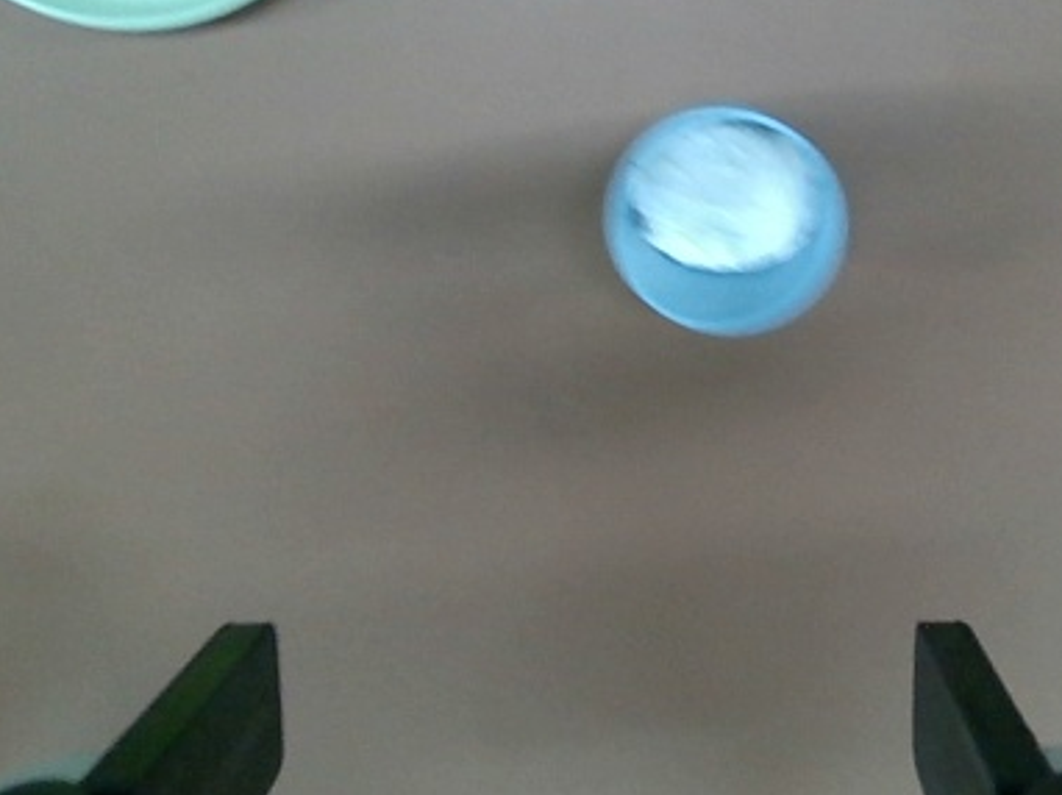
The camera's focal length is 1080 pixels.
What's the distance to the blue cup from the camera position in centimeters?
The blue cup sits about 43.3 cm away.

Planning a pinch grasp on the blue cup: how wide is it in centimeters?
Around 9.5 cm across.

